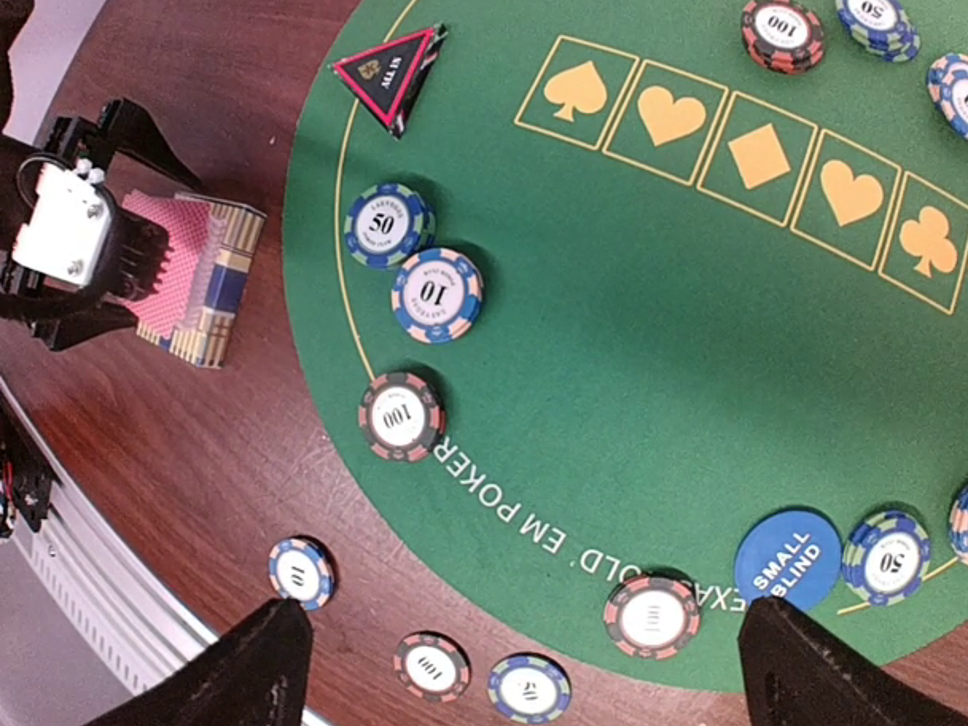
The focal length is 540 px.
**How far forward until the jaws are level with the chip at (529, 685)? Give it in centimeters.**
7.7cm

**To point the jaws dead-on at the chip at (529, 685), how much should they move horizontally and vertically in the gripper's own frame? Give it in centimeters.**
0.4cm right / 14.6cm down

